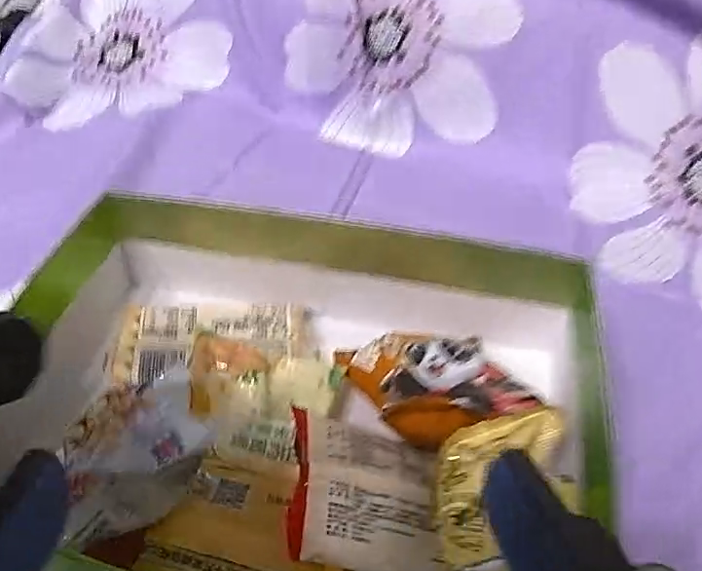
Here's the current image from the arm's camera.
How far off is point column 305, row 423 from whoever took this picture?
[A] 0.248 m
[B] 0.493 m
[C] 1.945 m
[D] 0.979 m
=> [A] 0.248 m
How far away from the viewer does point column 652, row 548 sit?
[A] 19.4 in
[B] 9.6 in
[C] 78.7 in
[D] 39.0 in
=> [B] 9.6 in
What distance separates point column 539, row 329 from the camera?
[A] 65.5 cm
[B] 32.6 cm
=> [B] 32.6 cm
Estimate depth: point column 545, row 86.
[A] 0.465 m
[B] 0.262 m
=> [A] 0.465 m
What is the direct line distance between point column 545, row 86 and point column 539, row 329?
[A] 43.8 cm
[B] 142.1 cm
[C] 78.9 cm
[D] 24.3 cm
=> [D] 24.3 cm
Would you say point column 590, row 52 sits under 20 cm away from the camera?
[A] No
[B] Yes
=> [A] No
